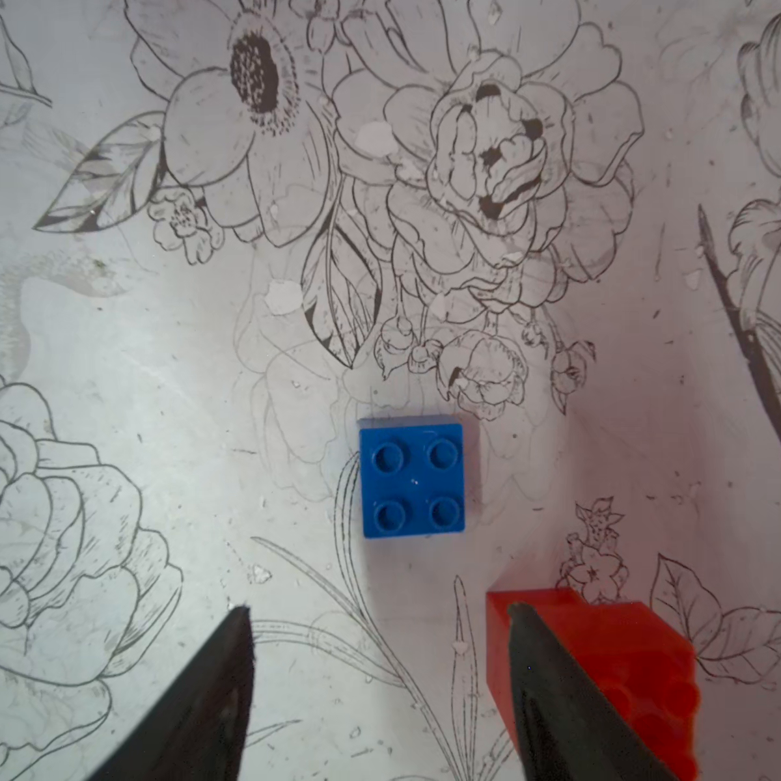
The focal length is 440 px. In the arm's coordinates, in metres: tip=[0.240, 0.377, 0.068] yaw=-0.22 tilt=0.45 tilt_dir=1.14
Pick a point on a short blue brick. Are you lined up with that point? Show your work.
Short blue brick: at (412, 479)
Spot straight below the gripper: (367, 535)
Error right in the picture ≈ 0.011 m
Error up in the picture ≈ 0.023 m
Picture right, in the arm's axes = (cos(yaw), sin(yaw)) = (cos(-0.22), sin(-0.22)) = (0.976, -0.218)
Picture up, in the arm's axes = (-sin(yaw), cos(yaw)) = (0.218, 0.976)
Move = error right * picture right + error up * picture up = 0.011 * (0.976, -0.218) + 0.023 * (0.218, 0.976) = (0.016, 0.020) m
Target = tip + move = (0.240, 0.377) + (0.016, 0.020) = (0.256, 0.397) m
Distance to move = sqrt(0.016^2 + 0.020^2) = 0.026 m
Lined up (within 0.02 m)? 0.026 >= 0.02, so no
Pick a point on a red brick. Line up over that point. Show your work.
Red brick: at (640, 655)
Spot straight below the gripper: (367, 535)
Error right in the picture ≈ 0.063 m
Error up in the picture ≈ -0.011 m
Picture right, in the arm's axes = (cos(yaw), sin(yaw)) = (cos(-0.22), sin(-0.22)) = (0.976, -0.218)
Picture up, in the arm's axes = (-sin(yaw), cos(yaw)) = (0.218, 0.976)
Move = error right * picture right + error up * picture up = 0.063 * (0.976, -0.218) + (-0.011) * (0.218, 0.976) = (0.059, -0.024) m
Target = tip + move = (0.240, 0.377) + (0.059, -0.024) = (0.299, 0.353) m
Distance to move = sqrt(0.059^2 + (-0.024)^2) = 0.064 m
Lined up before moving (within 0.02 m)? 0.064 >= 0.02, so no
